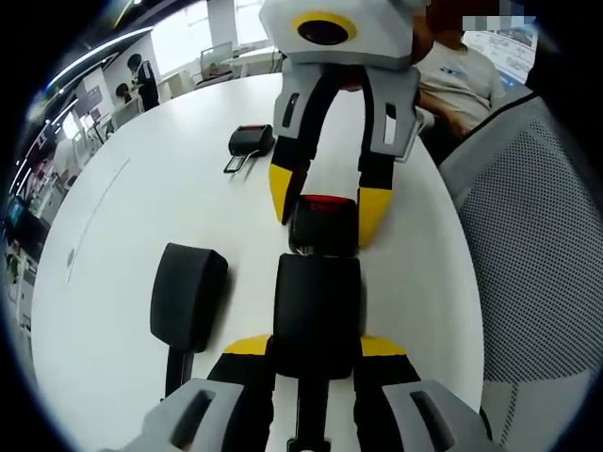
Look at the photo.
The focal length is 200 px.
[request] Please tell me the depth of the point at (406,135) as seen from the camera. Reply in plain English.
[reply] 9.9 cm or so.
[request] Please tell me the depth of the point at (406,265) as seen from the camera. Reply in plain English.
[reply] 15.1 cm or so.
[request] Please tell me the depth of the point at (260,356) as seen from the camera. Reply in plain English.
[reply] 8.2 cm or so.
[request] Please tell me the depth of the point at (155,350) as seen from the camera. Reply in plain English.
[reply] 11.3 cm or so.
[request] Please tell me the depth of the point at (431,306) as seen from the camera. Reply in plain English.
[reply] 13.3 cm or so.
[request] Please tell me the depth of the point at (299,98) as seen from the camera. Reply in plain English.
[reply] 11.3 cm or so.
